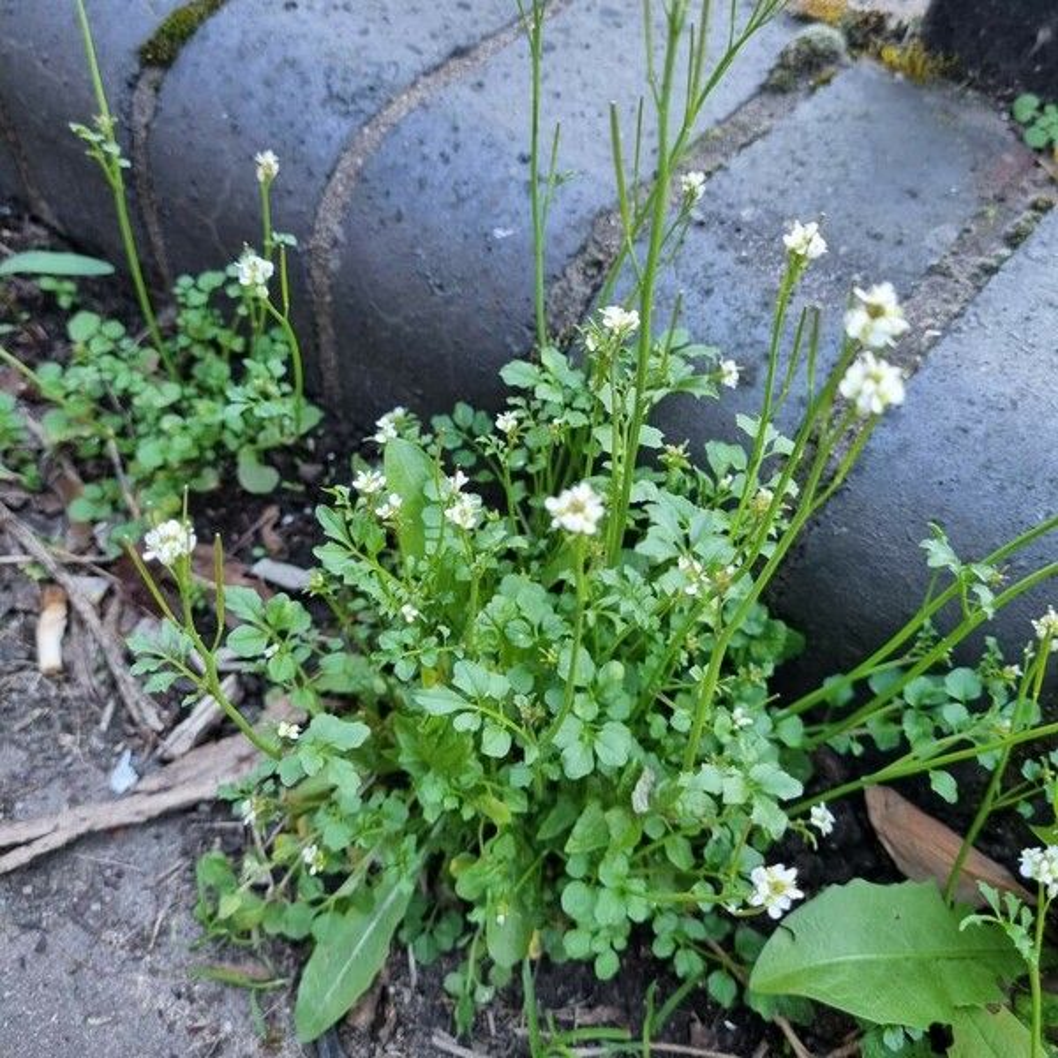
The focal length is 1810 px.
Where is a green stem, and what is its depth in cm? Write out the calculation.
Location: (990, 790)
Endpoints: (947, 901), (1043, 655)
Size in the image = sqrt((1043 - 947)^2 + (901 - 655)^2) = 264 px
Real size ≈ 8.1 cm
Depth = focal length * real size / size in the image = 1810 * 8.1 / 264 = 55.5 cm
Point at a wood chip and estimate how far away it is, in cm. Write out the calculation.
Location: (931, 849)
Endpoints: (864, 799), (1030, 900)
Size in the image = sqrt((1030 - 864)^2 + (900 - 799)^2) = 194 px
Real size ≈ 6.5 cm
Depth = focal length * real size / size in the image = 1810 * 6.5 / 194 = 60.6 cm
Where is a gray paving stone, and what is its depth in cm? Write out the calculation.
Location: (861, 205)
Endpoints: (667, 417), (967, 96)
Size in the image = sqrt((967 - 667)^2 + (417 - 96)^2) = 439 px
Real size ≈ 14.9 cm
Depth = focal length * real size / size in the image = 1810 * 14.9 / 439 = 61.4 cm
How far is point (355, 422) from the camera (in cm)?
69.9
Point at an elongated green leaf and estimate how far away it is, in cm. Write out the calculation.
Location: (887, 954)
Endpoints: (764, 947), (1018, 965)
Size in the image = sqrt((1018 - 764)^2 + (965 - 947)^2) = 255 px
Real size ≈ 8.0 cm
Depth = focal length * real size / size in the image = 1810 * 8.0 / 255 = 56.8 cm
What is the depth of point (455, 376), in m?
0.640
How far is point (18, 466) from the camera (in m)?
0.708
